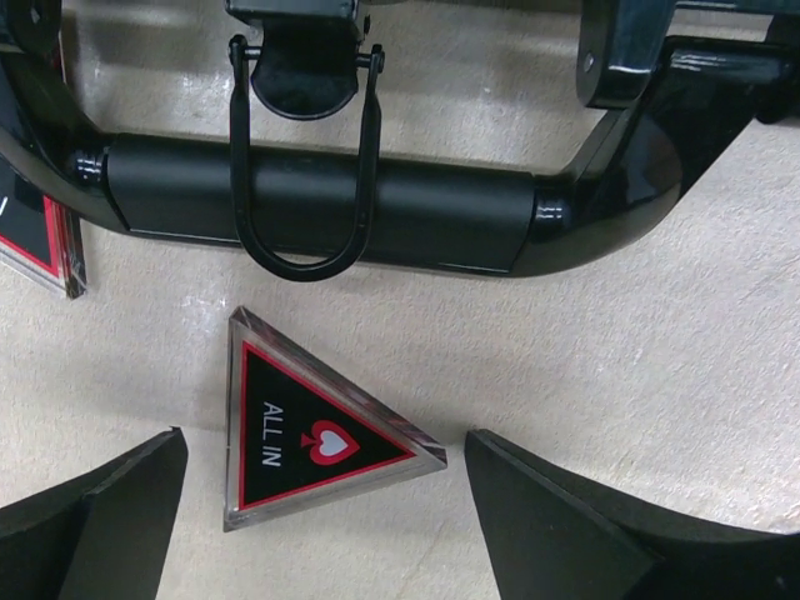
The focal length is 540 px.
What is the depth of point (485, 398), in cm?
14.7
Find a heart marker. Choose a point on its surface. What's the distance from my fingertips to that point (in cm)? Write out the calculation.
Where the fingertips would meet: at (324, 440), depth ≈ 14.6 cm
Heart marker: at (321, 446), depth ≈ 15.1 cm
Forward = object depth - fingertip depth = 15.1 - 14.6 = 0.5 cm
Right of the fingertips ≈ -0.1 cm
Down from the fingertips ≈ 0.3 cm
Straight-line distance = √(forward² + right² + down²) = √(0.5² + (-0.1)² + 0.3²) = 0.6 cm
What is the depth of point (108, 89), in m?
0.13
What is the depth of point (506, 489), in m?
0.11
